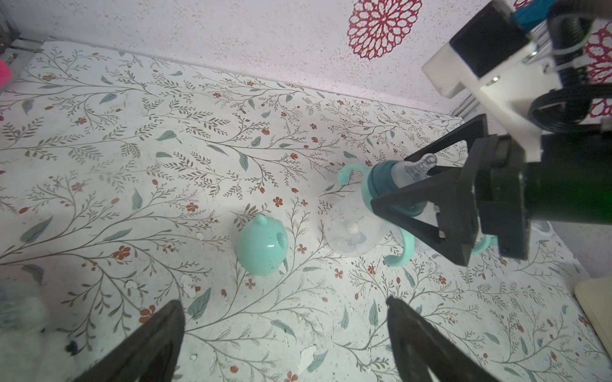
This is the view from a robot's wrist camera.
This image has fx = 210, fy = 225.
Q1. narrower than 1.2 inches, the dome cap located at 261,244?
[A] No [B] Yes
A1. [A]

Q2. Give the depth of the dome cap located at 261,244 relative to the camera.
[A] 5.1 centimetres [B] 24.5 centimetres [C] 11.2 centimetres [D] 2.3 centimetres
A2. [B]

